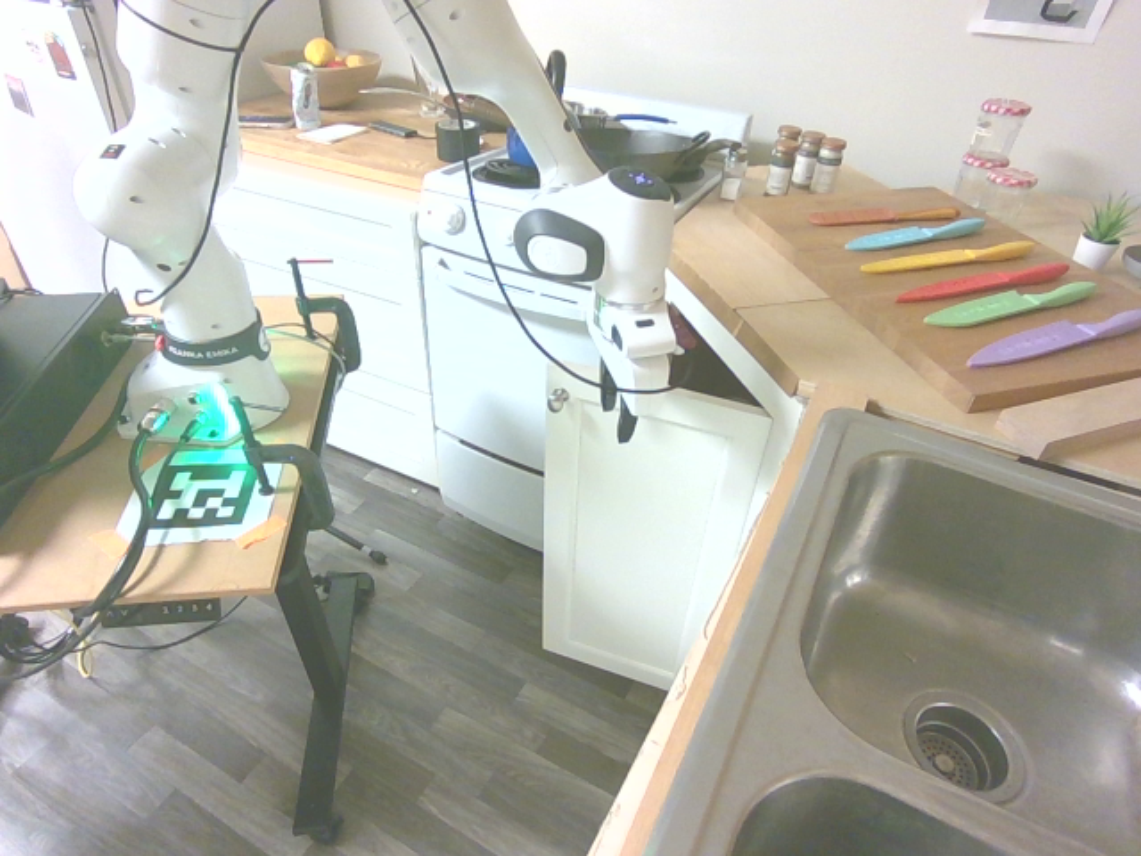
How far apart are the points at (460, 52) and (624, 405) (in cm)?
43.3
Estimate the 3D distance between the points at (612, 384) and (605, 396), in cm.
2.2
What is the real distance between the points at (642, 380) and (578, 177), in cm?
24.9
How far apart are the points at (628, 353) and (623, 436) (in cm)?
17.1
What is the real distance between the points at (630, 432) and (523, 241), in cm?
29.2
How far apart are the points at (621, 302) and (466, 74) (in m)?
0.28
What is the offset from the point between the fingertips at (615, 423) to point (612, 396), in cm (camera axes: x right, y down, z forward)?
-0.4, -3.8, 1.2
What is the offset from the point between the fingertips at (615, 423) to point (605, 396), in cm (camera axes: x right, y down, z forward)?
-1.4, -3.8, 0.9
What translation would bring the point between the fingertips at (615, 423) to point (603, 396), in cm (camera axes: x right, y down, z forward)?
-1.7, -3.8, 0.8
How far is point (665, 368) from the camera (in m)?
0.81
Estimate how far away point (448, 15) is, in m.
0.64
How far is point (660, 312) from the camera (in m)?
0.81
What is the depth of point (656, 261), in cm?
76.9
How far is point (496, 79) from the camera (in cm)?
70.8
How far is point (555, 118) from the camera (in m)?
0.80
